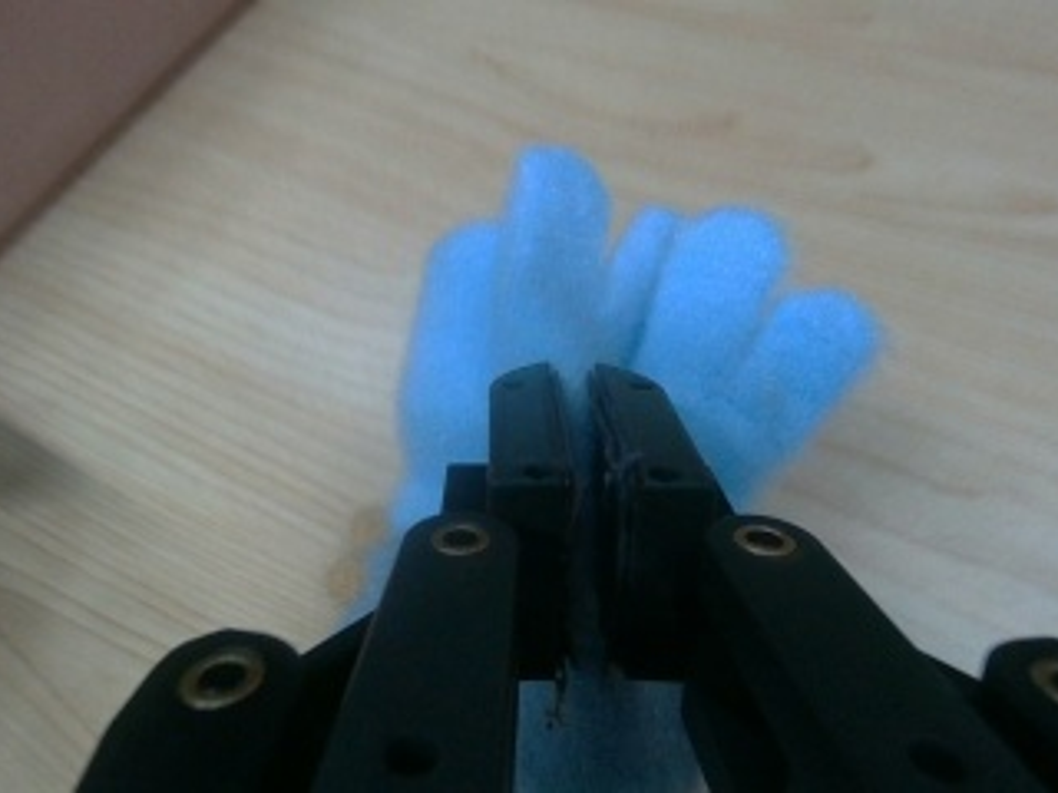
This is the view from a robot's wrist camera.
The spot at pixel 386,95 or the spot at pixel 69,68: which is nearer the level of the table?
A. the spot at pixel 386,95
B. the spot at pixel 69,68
A
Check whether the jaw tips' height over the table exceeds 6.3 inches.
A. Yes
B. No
B
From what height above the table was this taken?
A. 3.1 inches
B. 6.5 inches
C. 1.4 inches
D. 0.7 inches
B
